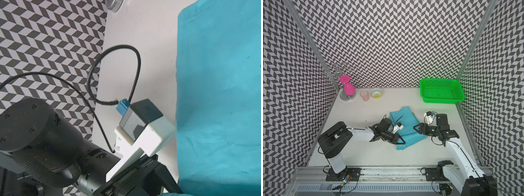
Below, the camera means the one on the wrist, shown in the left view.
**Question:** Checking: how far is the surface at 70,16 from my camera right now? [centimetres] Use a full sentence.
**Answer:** The estimated depth of the surface at 70,16 from the camera is 72.8 cm.

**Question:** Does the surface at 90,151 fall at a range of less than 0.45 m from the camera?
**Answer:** yep

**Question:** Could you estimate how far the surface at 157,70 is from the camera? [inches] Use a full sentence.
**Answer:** The z-distance from the camera to the surface at 157,70 is 15.0 in.

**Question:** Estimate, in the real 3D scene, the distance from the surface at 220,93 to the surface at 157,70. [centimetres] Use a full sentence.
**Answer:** The surface at 220,93 and the surface at 157,70 are 19.0 cm apart.

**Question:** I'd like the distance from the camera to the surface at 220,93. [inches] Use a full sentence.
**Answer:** Seen from the camera, the surface at 220,93 lies at a depth of 8.0 in.

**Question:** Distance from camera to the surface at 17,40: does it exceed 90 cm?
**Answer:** nope

